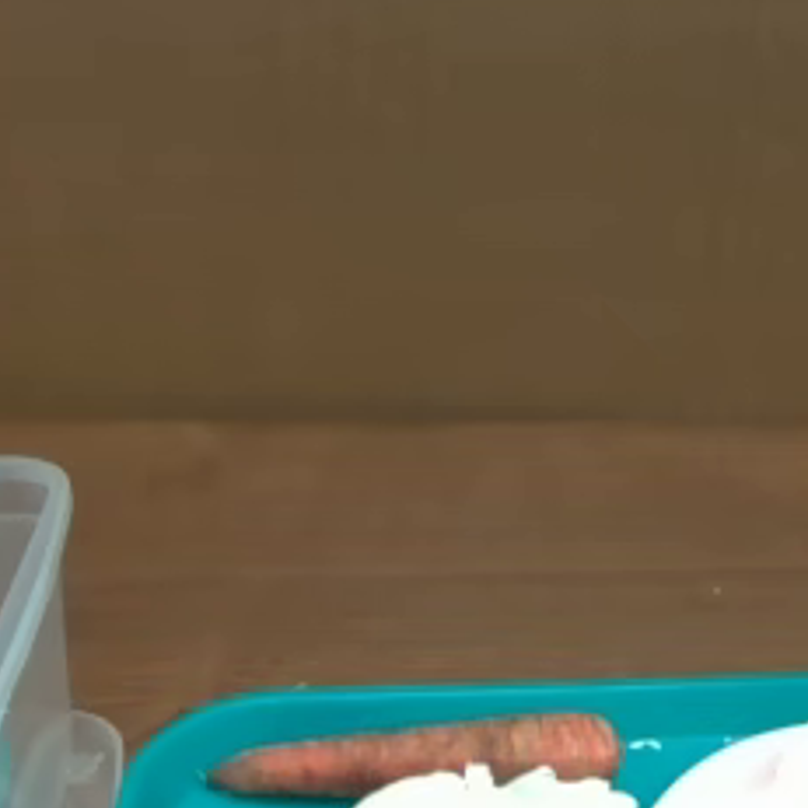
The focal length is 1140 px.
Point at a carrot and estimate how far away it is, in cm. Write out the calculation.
Location: (330, 767)
Opposite edges: (214, 772), (615, 743)
Apparent span = √((615 − 214)² + (772 − 743)²) = 402 px
Physical span ≈ 12.4 cm
Depth = focal length × physical span / apparent span = 1140 × 12.4 / 402 = 35.2 cm
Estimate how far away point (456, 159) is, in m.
0.55
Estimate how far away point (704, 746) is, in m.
0.39
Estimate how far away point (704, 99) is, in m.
0.54
